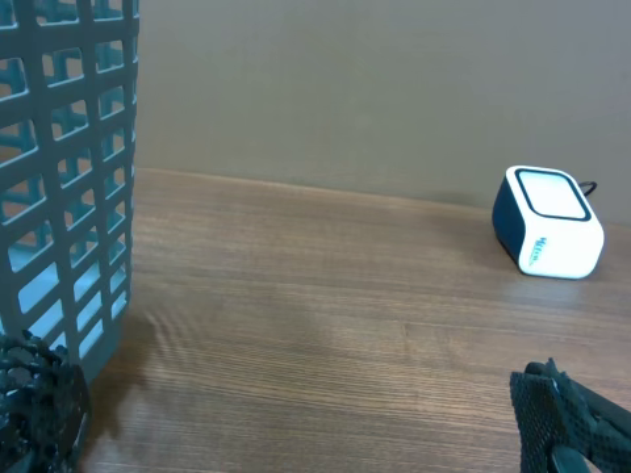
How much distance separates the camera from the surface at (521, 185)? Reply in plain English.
I'd estimate 49.5 centimeters.

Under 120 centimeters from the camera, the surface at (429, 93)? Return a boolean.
true

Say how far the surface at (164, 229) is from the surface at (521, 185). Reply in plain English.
Around 40.9 centimeters.

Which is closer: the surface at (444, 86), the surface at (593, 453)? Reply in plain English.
It looks like the surface at (593, 453) is nearer.

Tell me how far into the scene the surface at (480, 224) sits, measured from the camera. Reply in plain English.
57.7 centimeters, roughly.

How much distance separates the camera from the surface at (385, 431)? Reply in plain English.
The depth is 28.3 centimeters.

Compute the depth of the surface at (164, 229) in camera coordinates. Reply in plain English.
That's 47.3 centimeters.

